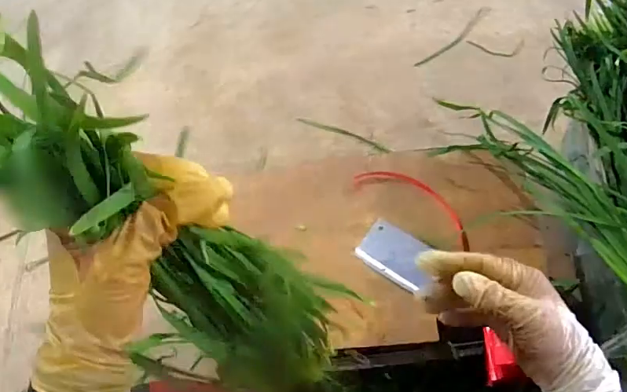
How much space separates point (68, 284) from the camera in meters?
0.23

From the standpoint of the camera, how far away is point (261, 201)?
77.9cm

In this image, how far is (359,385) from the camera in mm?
689

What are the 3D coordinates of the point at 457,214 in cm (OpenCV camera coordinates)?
(20.7, 2.2, 68.0)

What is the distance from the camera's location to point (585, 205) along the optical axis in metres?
0.51

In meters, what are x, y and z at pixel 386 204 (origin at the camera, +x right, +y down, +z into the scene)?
(0.106, 0.010, 0.706)

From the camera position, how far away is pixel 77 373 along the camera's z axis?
232 mm

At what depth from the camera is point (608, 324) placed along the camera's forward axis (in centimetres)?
67.7

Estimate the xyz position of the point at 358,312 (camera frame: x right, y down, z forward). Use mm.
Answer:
(61, 155, 631)

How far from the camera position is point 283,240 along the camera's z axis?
72.4 cm

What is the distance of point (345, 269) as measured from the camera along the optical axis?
0.67m

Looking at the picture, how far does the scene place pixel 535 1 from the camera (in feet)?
4.33
